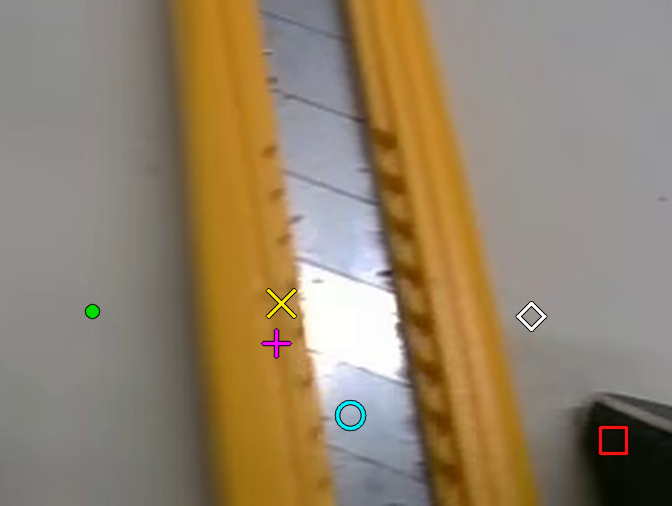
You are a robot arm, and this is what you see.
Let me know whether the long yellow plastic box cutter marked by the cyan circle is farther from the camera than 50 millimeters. yes
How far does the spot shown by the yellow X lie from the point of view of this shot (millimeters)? 93 millimeters
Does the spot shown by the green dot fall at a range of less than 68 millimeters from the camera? no
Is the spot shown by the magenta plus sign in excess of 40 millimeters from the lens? yes
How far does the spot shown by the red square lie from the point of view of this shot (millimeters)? 98 millimeters
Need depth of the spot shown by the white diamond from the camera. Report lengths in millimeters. 110 millimeters
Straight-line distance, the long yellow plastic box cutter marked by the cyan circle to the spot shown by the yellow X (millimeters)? 13 millimeters
